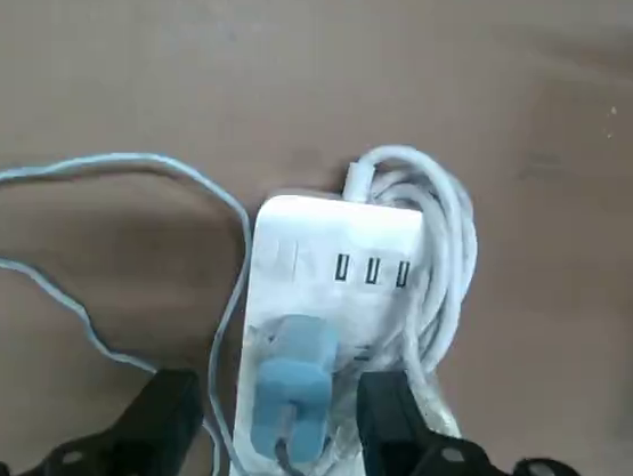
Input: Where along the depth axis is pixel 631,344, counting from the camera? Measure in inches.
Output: approx. 12 in
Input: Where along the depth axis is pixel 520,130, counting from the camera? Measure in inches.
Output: approx. 10 in
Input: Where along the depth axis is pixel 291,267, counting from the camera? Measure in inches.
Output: approx. 8 in
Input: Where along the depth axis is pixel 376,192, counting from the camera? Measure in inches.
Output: approx. 8 in
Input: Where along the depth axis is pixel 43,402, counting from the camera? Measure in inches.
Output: approx. 8 in
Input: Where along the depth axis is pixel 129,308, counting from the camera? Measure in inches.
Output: approx. 8 in
